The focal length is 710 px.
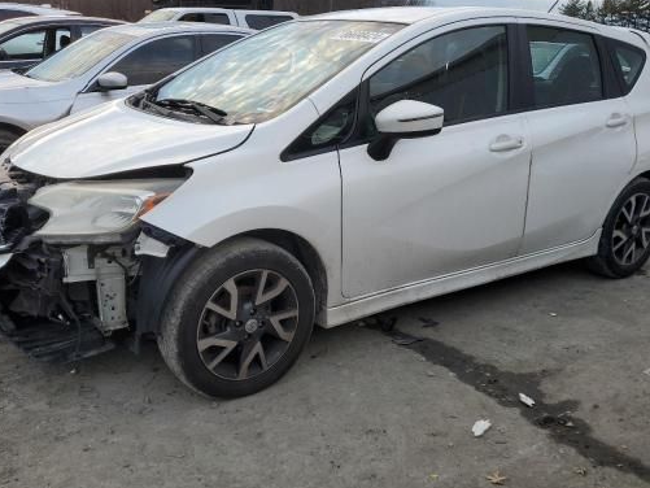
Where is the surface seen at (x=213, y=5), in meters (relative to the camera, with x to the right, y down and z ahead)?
(-3.51, -7.49, 22.12)

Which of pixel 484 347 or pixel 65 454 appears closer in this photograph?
pixel 65 454

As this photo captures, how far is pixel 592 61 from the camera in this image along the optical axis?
4601 millimetres

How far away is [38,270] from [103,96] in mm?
3791

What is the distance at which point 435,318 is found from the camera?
4.34 metres

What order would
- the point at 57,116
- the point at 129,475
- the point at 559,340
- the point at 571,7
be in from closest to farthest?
the point at 129,475 → the point at 559,340 → the point at 57,116 → the point at 571,7

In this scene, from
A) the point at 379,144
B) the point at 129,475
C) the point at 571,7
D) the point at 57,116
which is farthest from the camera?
the point at 571,7

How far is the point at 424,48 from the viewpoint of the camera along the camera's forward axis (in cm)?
376

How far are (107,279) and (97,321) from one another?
0.70 ft

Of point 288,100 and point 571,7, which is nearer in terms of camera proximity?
point 288,100

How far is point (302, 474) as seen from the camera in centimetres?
287

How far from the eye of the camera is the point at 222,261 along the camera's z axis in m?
3.11

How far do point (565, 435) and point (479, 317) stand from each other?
1.27 metres

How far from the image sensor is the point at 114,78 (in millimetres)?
6029

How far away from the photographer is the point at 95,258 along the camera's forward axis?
3.07 metres

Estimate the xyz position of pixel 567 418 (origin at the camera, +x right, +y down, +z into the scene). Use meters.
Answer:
(1.11, 0.80, 3.30)

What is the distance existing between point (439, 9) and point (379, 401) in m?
2.25

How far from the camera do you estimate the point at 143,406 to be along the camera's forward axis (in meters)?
3.32

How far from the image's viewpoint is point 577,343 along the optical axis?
160 inches

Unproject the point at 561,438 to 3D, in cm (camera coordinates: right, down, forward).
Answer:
(103, 84, 315)

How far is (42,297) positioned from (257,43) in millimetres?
2115

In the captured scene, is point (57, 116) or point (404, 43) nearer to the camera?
point (404, 43)

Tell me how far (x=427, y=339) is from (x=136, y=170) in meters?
1.90
